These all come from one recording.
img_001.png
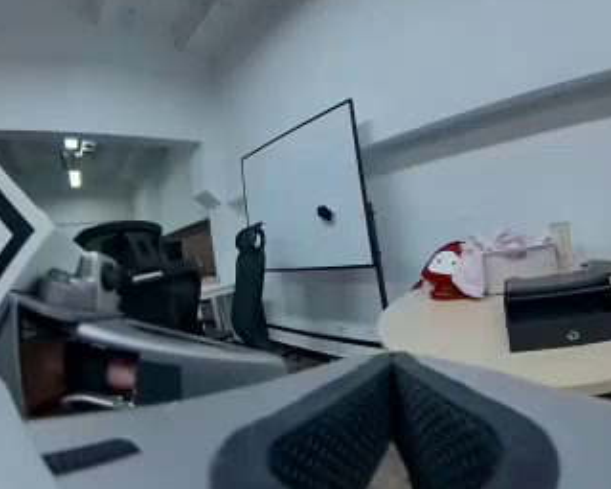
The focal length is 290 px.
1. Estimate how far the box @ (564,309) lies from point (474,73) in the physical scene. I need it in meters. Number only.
1.08
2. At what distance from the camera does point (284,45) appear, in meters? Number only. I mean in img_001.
1.99
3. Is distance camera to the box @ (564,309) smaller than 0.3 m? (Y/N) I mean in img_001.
N.
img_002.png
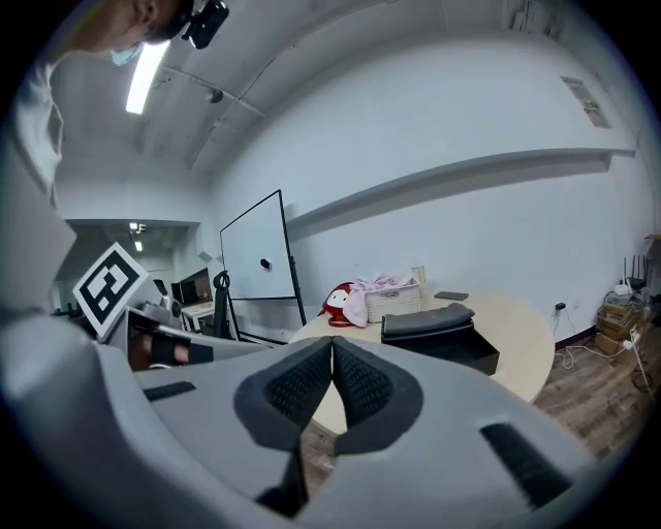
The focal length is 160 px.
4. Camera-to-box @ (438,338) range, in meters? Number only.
0.32
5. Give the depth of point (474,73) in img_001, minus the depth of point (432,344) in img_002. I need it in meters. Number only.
0.66
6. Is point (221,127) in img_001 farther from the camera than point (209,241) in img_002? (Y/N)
Y.
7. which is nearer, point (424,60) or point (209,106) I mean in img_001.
point (424,60)
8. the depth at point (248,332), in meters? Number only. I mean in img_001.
1.52
